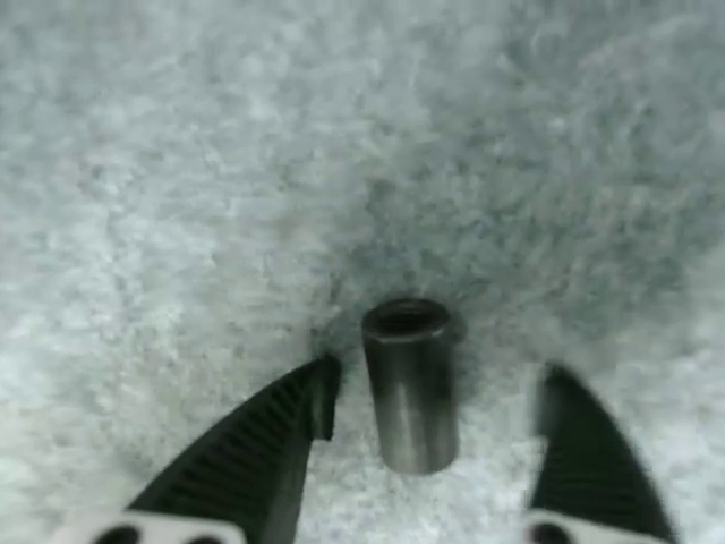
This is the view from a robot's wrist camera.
### Can u tell how long the dark sleeve is
Best guess, 37 millimeters.

### What would you say the width of the dark sleeve is?
I'd put it at 16 millimeters.

### In this picture, how far from the camera is the dark sleeve?
Roughly 95 millimeters.

